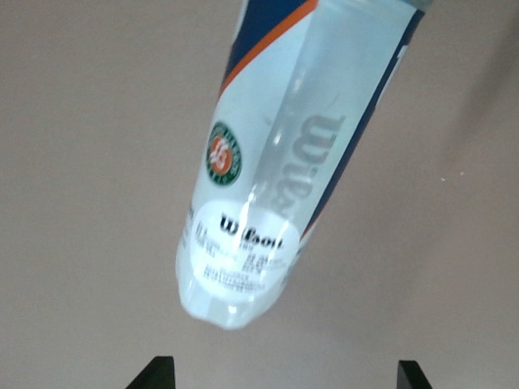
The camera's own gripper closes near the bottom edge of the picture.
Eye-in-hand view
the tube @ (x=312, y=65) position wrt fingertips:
Right: 1.1 cm, up: 12.9 cm, back: 0.9 cm.
